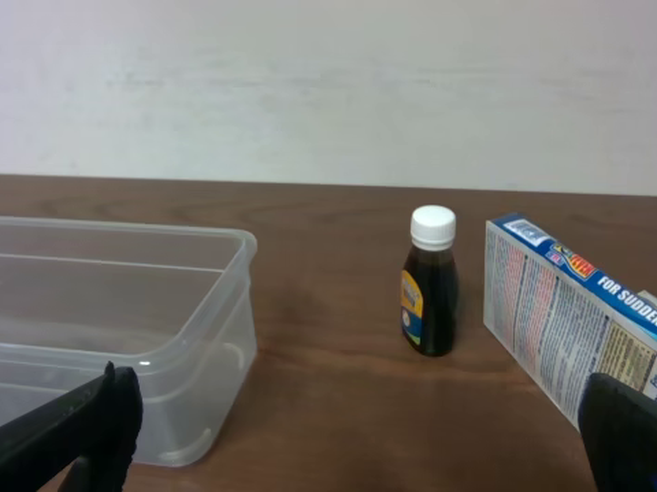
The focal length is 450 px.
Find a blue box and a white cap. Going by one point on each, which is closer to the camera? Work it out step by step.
Blue box: pixel (598, 335), depth ≈ 23.6 cm
White cap: pixel (433, 228), depth ≈ 29.0 cm
Comparison: 23.6 < 29.0
Closer: blue box
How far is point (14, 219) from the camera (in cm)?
34.3
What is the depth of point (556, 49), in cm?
51.1
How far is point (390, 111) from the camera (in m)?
0.570
